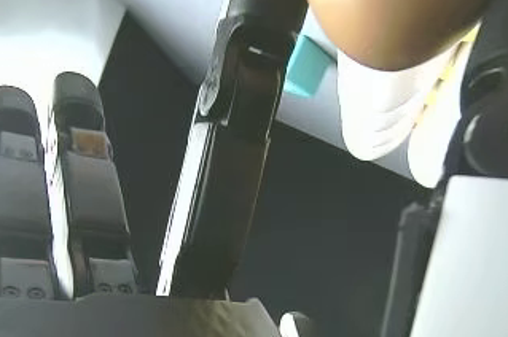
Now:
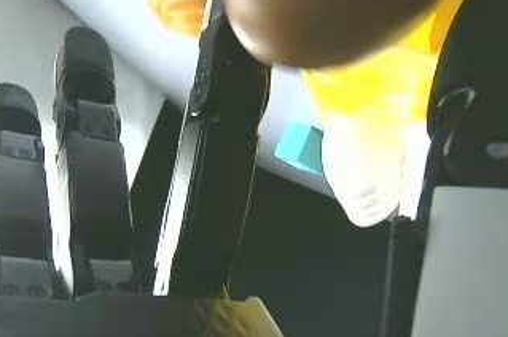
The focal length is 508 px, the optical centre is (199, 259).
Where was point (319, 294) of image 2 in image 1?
[300, 242]
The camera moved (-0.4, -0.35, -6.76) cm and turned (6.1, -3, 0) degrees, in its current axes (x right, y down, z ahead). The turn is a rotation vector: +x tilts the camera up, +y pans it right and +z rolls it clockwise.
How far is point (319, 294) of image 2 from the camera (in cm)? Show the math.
Match in image 1: (300, 242)
Lens distortion: small
Corrected for the turn = (300, 242) rotated by (-6.1, 3, 0) degrees = (328, 296)
Parallax in x = 328 - 319 = 9 px, too small to triangulate
Estimated depth ≈ 71.8 cm
